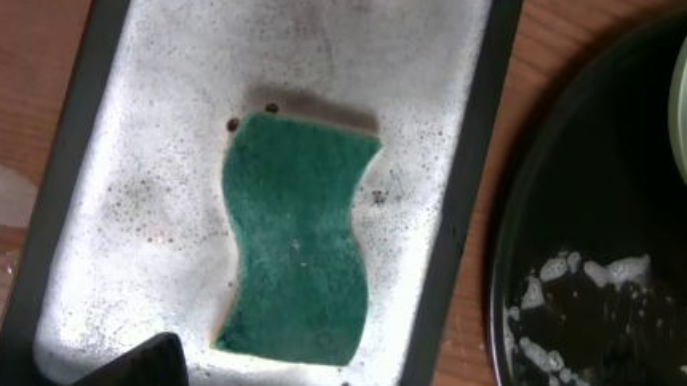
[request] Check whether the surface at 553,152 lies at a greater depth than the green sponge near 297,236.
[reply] Yes
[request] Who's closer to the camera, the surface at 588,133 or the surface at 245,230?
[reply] The surface at 245,230
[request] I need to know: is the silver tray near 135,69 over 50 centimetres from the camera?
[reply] No
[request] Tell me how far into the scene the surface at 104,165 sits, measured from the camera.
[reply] 25.1 centimetres
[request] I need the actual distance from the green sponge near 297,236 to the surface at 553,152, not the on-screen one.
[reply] 15.7 centimetres
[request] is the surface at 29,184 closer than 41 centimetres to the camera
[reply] Yes
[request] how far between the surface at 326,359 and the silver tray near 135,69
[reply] 16.4 centimetres
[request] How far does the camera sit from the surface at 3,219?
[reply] 25.6 centimetres
